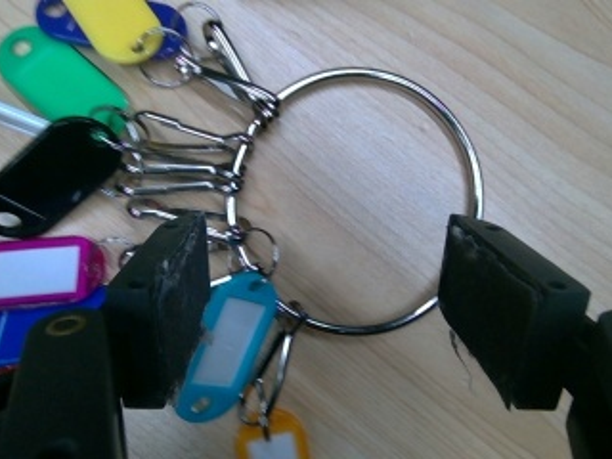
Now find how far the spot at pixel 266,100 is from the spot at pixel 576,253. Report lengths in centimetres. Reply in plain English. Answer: About 12.0 cm.
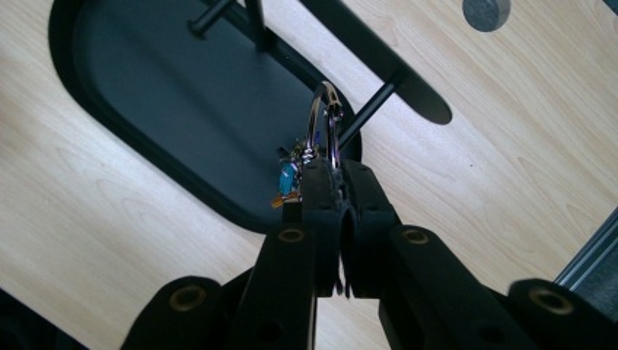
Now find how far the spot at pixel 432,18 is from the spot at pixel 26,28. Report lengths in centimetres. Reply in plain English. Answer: About 37.9 cm.
